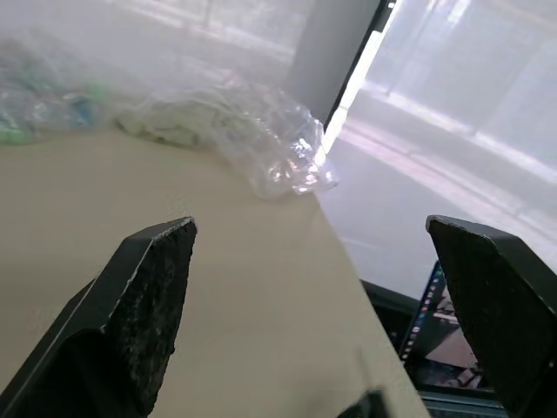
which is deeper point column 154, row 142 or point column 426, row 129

When point column 154, row 142 and point column 426, row 129 are compared by camera distance, the farther is point column 426, row 129.

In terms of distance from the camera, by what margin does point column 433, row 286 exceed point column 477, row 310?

From the camera, point column 433, row 286 is more distant than point column 477, row 310 by 45.1 centimeters.

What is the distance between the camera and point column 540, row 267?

Along the camera's viewing axis, point column 540, row 267 is 6.7 centimeters out.

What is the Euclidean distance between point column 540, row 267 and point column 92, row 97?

The Euclidean distance from point column 540, row 267 to point column 92, row 97 measures 52.6 centimeters.

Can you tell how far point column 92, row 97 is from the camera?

The distance between the lens and point column 92, row 97 is 46.3 centimeters.

